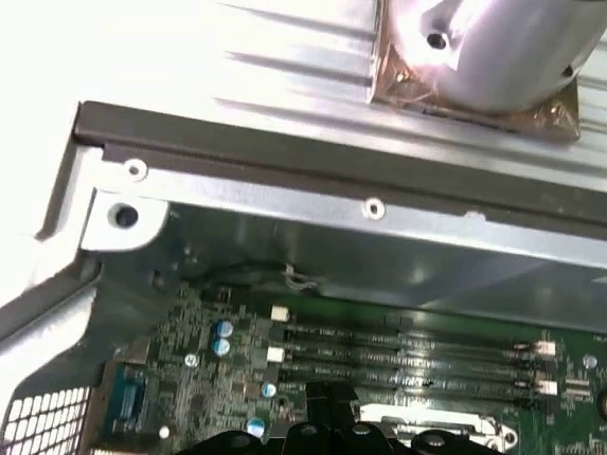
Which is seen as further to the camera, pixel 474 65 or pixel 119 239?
pixel 474 65

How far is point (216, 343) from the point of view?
210 millimetres

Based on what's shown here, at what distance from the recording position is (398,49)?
30.7cm

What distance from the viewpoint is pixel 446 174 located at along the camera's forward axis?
0.093m

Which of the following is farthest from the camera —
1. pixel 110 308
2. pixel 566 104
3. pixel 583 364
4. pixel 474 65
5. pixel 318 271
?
pixel 566 104

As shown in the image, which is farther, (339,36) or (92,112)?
(339,36)

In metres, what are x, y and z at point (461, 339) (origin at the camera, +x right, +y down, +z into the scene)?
(0.089, 0.063, 0.236)

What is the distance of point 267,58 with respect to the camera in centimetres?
30.7

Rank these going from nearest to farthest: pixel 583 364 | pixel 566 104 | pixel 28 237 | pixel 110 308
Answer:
pixel 28 237 < pixel 110 308 < pixel 583 364 < pixel 566 104

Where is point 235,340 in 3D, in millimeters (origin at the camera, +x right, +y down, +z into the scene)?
(-36, 60, 221)

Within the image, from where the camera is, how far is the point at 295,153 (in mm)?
91

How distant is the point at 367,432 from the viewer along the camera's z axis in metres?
0.108

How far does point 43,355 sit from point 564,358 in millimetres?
266

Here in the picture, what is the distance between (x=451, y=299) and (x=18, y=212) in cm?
18.7

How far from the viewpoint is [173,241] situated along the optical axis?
0.141 metres

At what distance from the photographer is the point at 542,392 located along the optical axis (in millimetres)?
219

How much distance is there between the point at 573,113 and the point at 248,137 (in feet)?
1.030

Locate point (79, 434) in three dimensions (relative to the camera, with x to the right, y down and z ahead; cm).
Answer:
(-9.2, 8.5, 16.7)

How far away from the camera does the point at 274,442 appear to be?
11.3 centimetres

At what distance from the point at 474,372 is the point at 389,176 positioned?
0.605 ft

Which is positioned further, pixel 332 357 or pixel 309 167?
pixel 332 357

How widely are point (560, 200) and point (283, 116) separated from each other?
0.221 metres

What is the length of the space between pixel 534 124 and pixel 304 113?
0.167m
